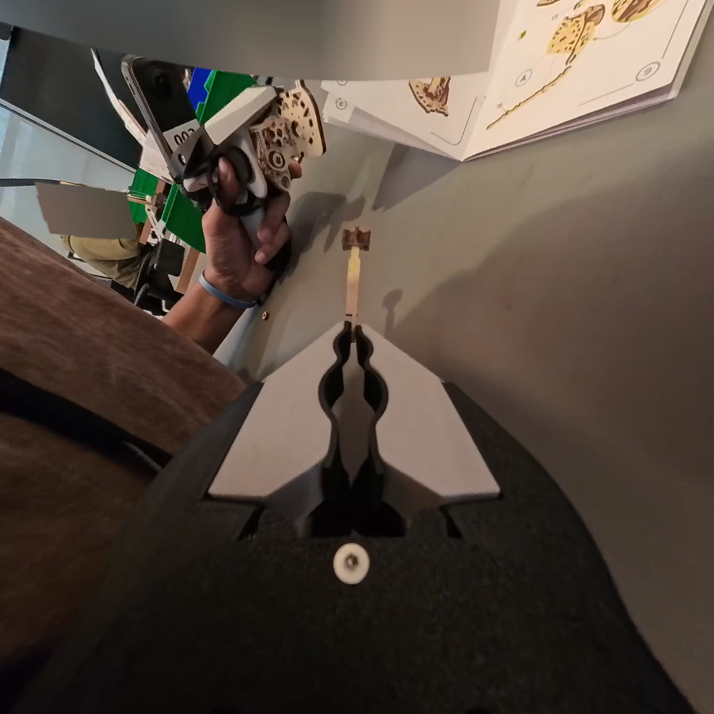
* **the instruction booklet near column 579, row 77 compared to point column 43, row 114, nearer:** The instruction booklet near column 579, row 77
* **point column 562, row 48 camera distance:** 5.7 in
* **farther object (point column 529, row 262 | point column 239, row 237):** Point column 239, row 237
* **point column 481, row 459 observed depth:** 2.8 in
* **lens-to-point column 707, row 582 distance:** 3.1 in
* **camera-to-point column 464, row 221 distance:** 6.6 in
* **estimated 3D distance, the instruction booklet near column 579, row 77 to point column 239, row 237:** 11.0 in
